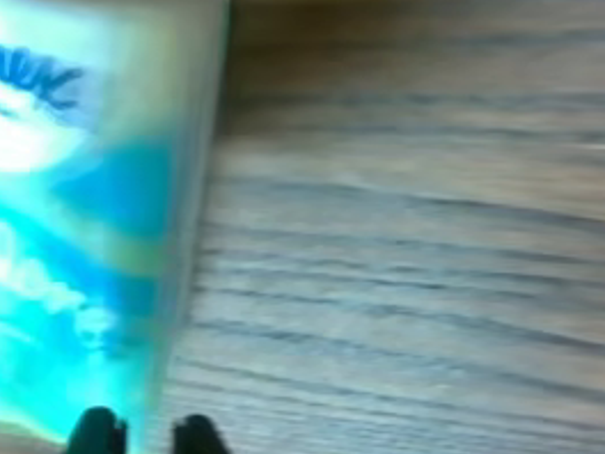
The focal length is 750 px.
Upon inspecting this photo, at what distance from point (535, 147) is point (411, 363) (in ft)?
0.146

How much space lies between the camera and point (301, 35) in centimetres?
11.0

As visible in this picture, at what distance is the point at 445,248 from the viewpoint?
12.6 centimetres

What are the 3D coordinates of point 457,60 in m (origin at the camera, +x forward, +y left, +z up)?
(0.111, -0.022, 0.024)

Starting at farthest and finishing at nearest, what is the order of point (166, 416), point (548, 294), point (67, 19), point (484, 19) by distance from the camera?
point (166, 416), point (548, 294), point (484, 19), point (67, 19)

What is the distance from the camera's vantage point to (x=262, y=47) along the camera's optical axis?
0.111 meters

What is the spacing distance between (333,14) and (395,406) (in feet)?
0.242

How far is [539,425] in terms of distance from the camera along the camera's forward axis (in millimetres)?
143

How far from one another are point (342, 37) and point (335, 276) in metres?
0.042

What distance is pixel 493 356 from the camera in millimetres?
136

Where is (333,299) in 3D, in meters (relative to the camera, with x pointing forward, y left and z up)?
(0.133, -0.005, -0.012)

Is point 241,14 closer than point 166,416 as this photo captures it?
Yes

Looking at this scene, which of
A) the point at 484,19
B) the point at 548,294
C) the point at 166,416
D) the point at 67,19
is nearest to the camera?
the point at 67,19

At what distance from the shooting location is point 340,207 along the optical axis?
124 millimetres

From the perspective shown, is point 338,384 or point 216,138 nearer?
point 216,138

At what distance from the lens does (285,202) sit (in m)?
0.125

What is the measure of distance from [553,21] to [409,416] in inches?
2.93

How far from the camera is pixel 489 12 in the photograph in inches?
4.22

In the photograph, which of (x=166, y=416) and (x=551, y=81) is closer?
(x=551, y=81)

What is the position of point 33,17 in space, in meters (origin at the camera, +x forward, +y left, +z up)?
(0.086, 0.033, 0.026)

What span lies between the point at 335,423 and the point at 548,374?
39mm

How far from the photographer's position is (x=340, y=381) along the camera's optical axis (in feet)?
0.466
